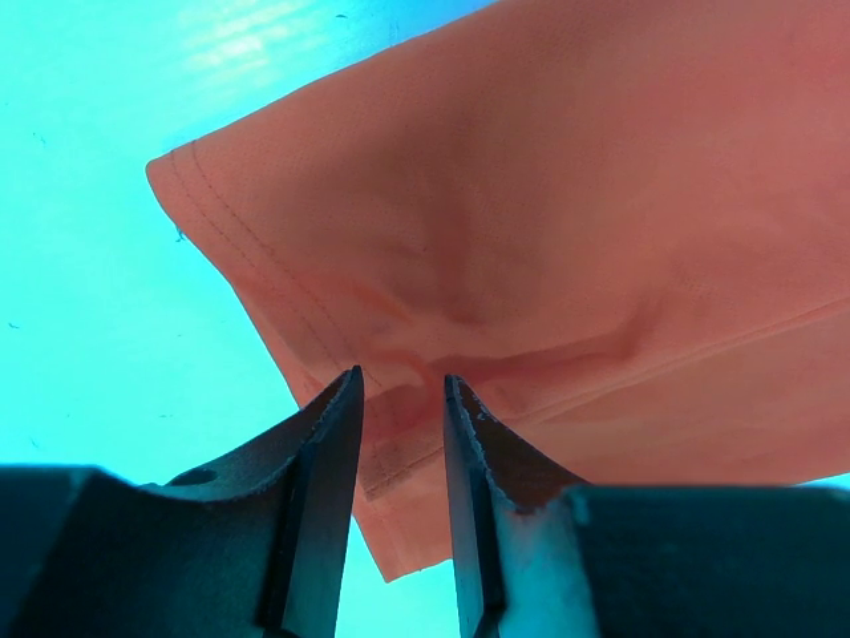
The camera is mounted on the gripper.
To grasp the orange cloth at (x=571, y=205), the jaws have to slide right.
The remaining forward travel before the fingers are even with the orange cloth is 2 inches.
